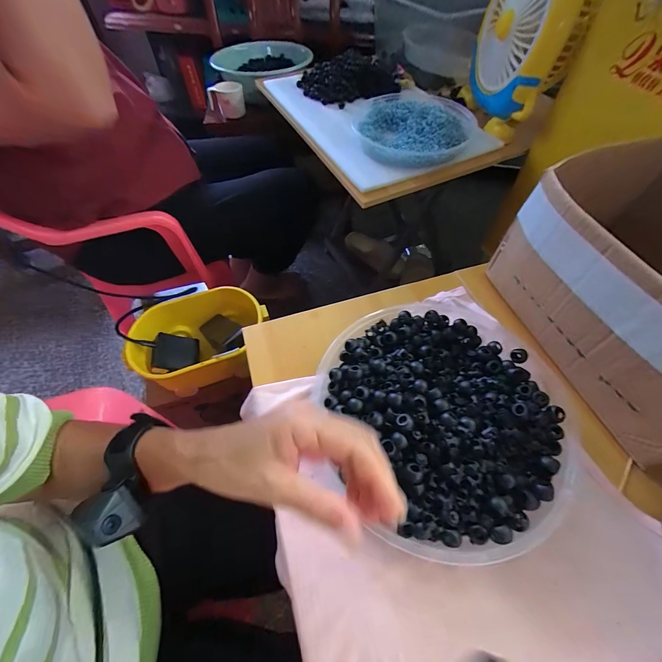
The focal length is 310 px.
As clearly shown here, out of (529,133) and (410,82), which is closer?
(529,133)

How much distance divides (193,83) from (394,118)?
48.97 inches

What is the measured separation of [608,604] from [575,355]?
20.2cm

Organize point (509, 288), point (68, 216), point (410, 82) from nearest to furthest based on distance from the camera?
point (509, 288) → point (68, 216) → point (410, 82)

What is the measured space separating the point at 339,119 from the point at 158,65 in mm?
1290

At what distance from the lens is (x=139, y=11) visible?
1.270 meters

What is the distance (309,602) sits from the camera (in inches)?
9.58

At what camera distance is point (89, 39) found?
0.357 m

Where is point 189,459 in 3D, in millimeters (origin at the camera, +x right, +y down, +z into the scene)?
(-95, 86, 209)

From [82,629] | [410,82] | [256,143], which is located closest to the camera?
[82,629]

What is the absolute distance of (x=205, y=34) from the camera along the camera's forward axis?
3.851 ft

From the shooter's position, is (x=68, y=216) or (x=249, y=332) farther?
(x=68, y=216)

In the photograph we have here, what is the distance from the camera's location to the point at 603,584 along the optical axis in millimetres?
242

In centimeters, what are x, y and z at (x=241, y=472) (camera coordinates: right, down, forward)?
(-5.5, 8.7, 19.2)

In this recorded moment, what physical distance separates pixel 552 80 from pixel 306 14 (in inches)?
43.32

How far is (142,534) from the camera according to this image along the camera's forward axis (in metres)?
0.353

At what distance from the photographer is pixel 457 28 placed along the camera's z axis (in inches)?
31.12

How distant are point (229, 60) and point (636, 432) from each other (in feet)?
3.944

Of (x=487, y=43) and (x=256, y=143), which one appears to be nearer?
(x=487, y=43)

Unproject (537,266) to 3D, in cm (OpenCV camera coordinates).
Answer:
(22.1, -7.0, 33.6)

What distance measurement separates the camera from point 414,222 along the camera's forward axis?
1.165 metres

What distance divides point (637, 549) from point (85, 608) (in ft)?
1.495

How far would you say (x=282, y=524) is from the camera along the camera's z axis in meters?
0.272
